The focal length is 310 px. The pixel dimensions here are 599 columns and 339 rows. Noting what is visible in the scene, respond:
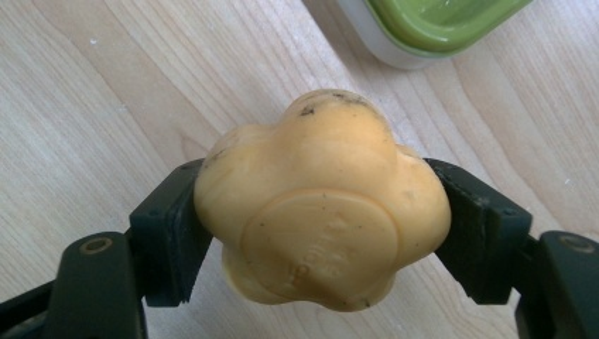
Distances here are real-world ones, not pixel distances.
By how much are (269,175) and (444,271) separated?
4.62 inches

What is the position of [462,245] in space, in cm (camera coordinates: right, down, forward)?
(3.8, 1.8, 7.1)

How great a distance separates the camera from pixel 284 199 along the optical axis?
0.205 ft

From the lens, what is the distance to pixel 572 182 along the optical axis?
14.2cm

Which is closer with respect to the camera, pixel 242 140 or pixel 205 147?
pixel 242 140

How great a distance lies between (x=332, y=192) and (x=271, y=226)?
0.01 metres

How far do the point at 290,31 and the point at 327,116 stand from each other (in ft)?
0.27

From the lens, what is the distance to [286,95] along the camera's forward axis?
13.0 cm

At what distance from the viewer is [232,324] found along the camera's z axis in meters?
0.14

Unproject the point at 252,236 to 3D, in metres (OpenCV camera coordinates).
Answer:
(-0.010, 0.014, 0.065)

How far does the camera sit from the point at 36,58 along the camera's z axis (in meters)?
0.12

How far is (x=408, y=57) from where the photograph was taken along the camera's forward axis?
0.354 ft

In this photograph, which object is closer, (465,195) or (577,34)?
(465,195)

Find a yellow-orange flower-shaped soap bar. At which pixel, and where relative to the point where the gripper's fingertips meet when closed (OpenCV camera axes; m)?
(321, 205), offset (-0.004, 0.001, -0.050)

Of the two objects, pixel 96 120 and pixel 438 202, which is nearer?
pixel 438 202

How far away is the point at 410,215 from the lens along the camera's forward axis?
6.4cm

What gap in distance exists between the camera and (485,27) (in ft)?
0.33
